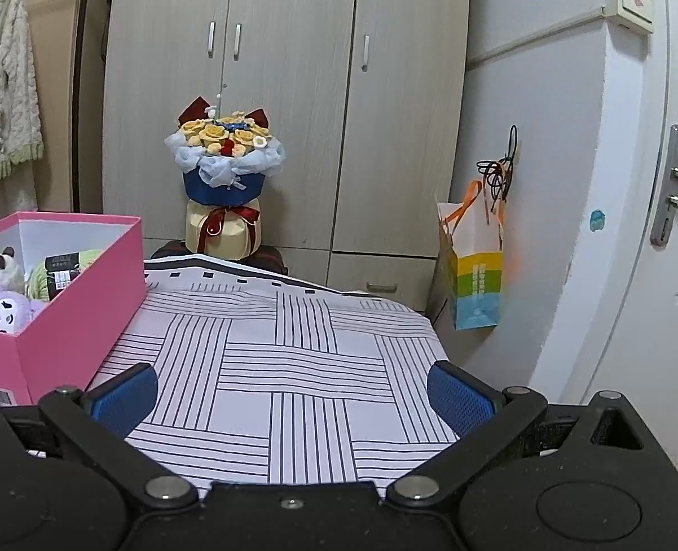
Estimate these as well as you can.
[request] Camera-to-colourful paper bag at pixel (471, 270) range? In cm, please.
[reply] 84.2 centimetres
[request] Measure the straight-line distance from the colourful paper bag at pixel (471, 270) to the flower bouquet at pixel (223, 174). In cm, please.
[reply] 56.2 centimetres
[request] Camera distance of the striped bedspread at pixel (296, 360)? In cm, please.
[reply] 45.0 centimetres
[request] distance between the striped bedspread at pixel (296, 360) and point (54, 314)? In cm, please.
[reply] 25.7 centimetres
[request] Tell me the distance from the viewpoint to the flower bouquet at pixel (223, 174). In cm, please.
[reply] 86.4 centimetres
